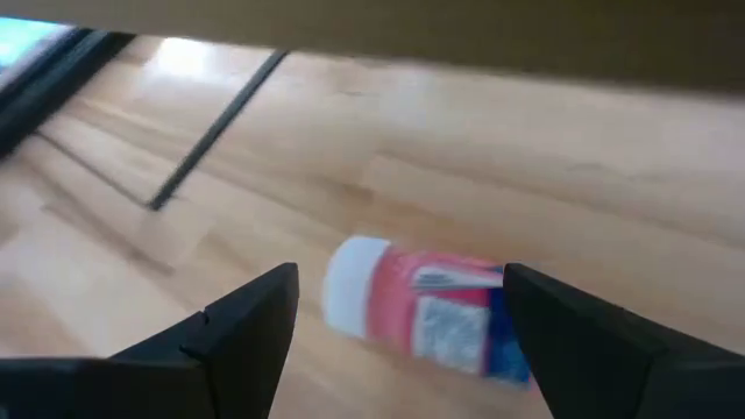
Input: Suppose a straight sweep across the picture passes the black shelf leg at <215, 129> and then the pink-and-blue medicine bottle at <433, 314>. Does it end on the left or right side?
Output: Right
Input: Measuring distance in pixels from the image's bottom edge, which of the pink-and-blue medicine bottle at <433, 314> or the black shelf leg at <215, 129> is closer?
Output: The pink-and-blue medicine bottle
Input: Making a two-panel strip of the pink-and-blue medicine bottle at <433, 314> and the black shelf leg at <215, 129> arranged as they are in the photo, which panel goes on the left, the pink-and-blue medicine bottle at <433, 314> or the black shelf leg at <215, 129>?
Output: The black shelf leg
Input: When rendering a z-buffer whose values increase with distance from the camera, which has the smaller value, the pink-and-blue medicine bottle at <433, 314> or the black shelf leg at <215, 129>?
Output: The pink-and-blue medicine bottle
